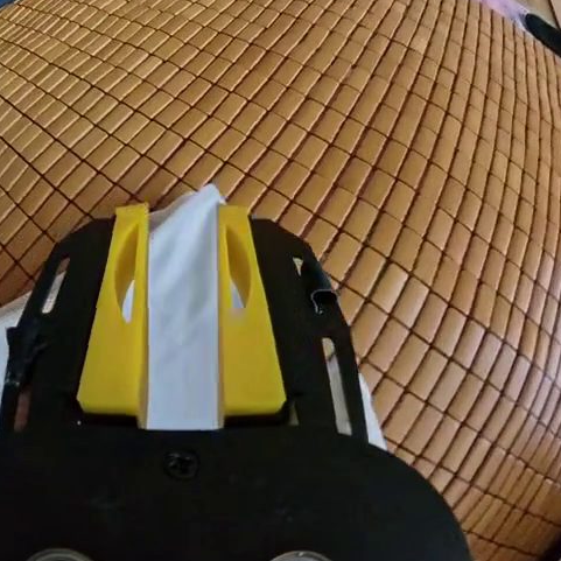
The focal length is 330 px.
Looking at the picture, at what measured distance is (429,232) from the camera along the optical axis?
1.028 feet

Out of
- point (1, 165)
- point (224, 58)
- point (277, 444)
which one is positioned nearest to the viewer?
point (277, 444)

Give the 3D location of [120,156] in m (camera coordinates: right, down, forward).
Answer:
(-0.157, -0.121, 0.282)

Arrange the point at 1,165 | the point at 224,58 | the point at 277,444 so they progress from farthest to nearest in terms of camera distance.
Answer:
the point at 224,58 → the point at 1,165 → the point at 277,444

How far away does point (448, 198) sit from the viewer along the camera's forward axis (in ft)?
1.07

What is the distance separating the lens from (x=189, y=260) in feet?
0.85

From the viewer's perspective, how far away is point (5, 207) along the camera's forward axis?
251mm

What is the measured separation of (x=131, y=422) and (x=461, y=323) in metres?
0.31

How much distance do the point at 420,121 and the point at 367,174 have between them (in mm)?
111

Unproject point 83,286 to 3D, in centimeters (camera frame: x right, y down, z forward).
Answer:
(-5.0, 0.3, 7.4)

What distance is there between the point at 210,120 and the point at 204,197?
4.03 inches

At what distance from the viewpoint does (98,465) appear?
0.04 metres

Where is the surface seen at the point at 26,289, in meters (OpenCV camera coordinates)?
(-0.229, 0.020, 0.242)

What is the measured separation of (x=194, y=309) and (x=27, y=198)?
213 millimetres

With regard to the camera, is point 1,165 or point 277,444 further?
point 1,165

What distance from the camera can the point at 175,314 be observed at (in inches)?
9.84

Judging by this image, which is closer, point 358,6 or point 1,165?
point 1,165

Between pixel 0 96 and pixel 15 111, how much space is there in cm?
5.3

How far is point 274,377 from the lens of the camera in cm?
7.1

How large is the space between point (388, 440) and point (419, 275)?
0.14 metres

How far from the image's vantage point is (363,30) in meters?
0.36

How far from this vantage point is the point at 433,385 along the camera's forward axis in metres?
0.28

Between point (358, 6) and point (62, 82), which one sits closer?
point (62, 82)
